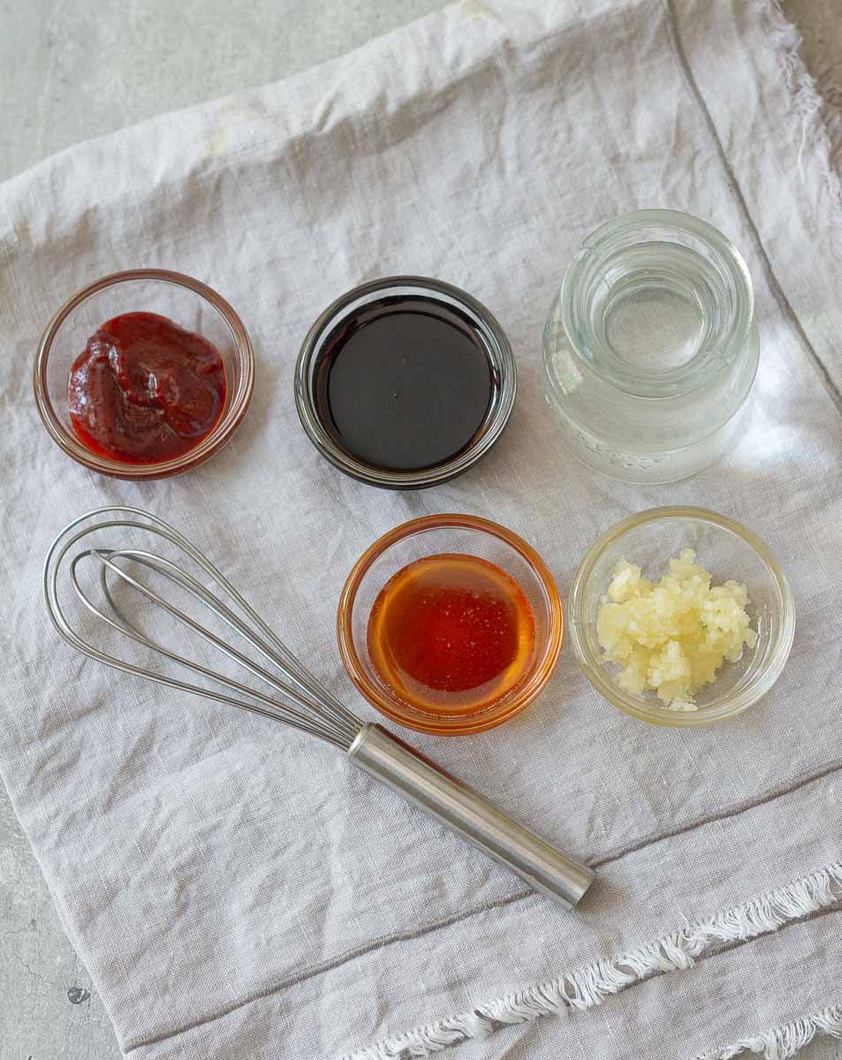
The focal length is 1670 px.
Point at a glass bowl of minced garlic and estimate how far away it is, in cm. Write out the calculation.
Position in the image: (681, 617)
Edge pixels: (577, 572), (785, 662)
Span in pixels = √((785 - 577)² + (662 - 572)²) = 227 px
True span ≈ 6.4 cm
Distance from the camera = focal length × true span / span in pixels = 1670 × 6.4 / 227 = 47.1 cm
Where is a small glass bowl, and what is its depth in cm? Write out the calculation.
Position in the image: (722, 566)
Edge pixels: (595, 541), (779, 672)
Span in pixels = √((779 - 595)² + (672 - 541)²) = 226 px
True span ≈ 6.5 cm
Distance from the camera = focal length × true span / span in pixels = 1670 × 6.5 / 226 = 48.0 cm
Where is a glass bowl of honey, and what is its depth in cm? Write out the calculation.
Position in the image: (450, 624)
Edge pixels: (337, 634), (562, 615)
Span in pixels = √((562 - 337)² + (634 - 615)²) = 226 px
True span ≈ 6.5 cm
Distance from the camera = focal length × true span / span in pixels = 1670 × 6.5 / 226 = 48.0 cm
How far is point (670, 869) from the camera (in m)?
0.47
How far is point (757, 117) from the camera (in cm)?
49.7
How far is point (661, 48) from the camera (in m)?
0.50
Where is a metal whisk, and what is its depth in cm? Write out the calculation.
Position in the image: (281, 685)
Edge pixels: (61, 536), (582, 892)
Span in pixels = √((582 - 61)² + (892 - 536)²) = 631 px
True span ≈ 17.9 cm
Distance from the camera = focal length × true span / span in pixels = 1670 × 17.9 / 631 = 47.4 cm
